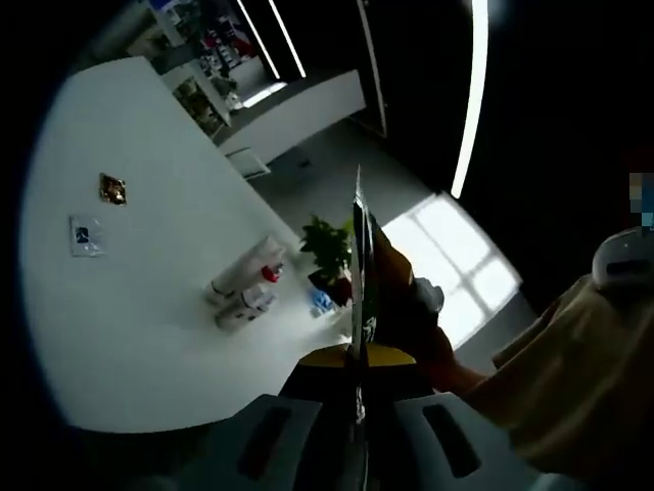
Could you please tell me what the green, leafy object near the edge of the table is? It is a small plant, though it may be real or artificial.
Camera distance of the spot at 394,191? ~2.88 meters
Find the distance between the spot at 452,333 and the camera. ~2.11 meters
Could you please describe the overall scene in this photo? A gripper reaches over a white table with a few items on it, including small packets, white containers and a leafy plant, while holding something thin and shiny. Part of a person in a tan garment is at the right. The room beyond is dim, with bright strip lights and a patch of light on the floor.
Now find how far the spot at 394,191 is from the point located at 241,309. ~2.84 meters
Which of the spot at 283,238 and the point located at 241,309 is at the greater distance from the camera? the spot at 283,238
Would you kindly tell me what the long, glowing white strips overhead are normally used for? Lighting the room.
